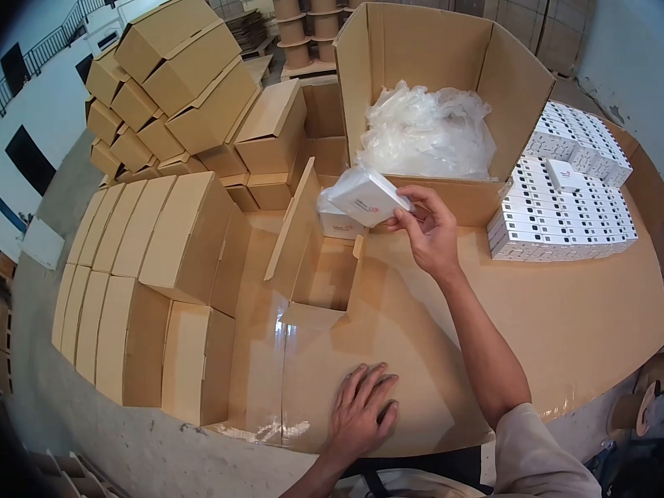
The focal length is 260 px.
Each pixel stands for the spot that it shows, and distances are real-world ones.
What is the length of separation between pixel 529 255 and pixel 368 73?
1.790 feet

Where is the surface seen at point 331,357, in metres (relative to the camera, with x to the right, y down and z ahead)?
(-0.003, 0.191, 0.420)

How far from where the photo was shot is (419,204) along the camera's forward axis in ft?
1.189

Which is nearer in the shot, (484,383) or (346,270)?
(484,383)

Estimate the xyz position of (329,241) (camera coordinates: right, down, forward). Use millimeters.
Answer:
(-5, -16, 526)

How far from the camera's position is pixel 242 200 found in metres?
0.511

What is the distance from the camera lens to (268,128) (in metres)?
0.409

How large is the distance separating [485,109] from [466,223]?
26.7cm

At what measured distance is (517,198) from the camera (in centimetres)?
42.0

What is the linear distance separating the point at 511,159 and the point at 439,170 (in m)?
0.144

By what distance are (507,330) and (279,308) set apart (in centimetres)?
44.8

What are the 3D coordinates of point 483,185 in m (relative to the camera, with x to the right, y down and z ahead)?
(0.262, -0.107, 0.376)

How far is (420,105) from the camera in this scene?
0.469 m

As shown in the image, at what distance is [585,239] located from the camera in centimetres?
35.2

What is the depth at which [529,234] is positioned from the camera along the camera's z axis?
0.382 metres

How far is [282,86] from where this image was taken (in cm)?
49.0

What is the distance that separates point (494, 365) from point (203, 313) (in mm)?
453

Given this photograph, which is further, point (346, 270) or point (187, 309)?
point (346, 270)

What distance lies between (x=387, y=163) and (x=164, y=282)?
1.410ft

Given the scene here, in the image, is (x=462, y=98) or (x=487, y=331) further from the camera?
(x=462, y=98)

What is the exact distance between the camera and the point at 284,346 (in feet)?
1.444
